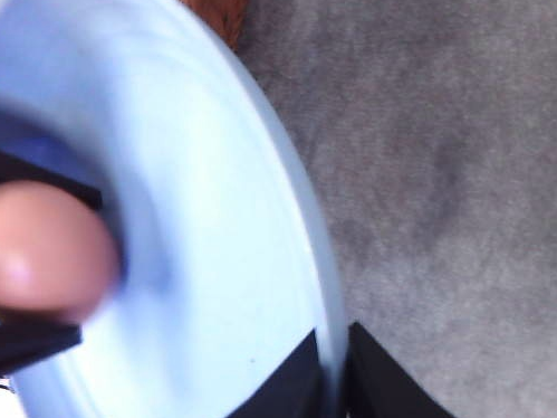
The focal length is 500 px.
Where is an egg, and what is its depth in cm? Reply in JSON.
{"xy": [45, 259], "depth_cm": 15.7}
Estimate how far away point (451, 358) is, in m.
0.223
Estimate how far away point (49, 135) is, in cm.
19.1
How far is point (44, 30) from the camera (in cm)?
15.9
